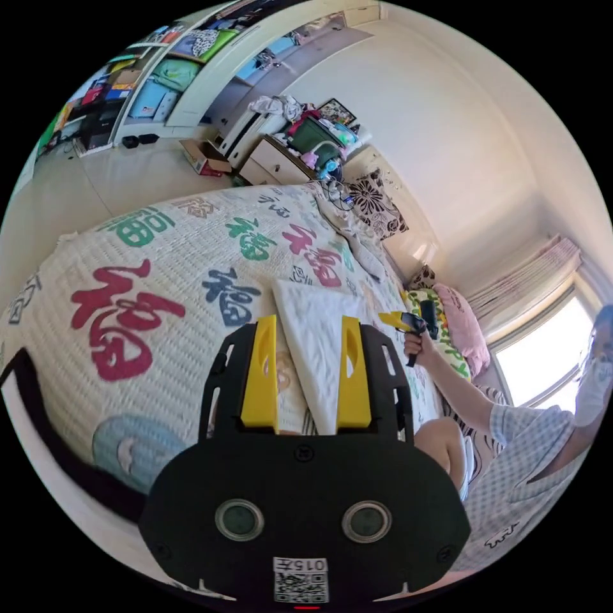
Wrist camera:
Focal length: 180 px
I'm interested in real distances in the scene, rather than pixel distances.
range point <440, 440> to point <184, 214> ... 72 cm.
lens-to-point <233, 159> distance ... 108 cm.
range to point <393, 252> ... 174 cm.
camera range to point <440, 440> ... 30 cm.
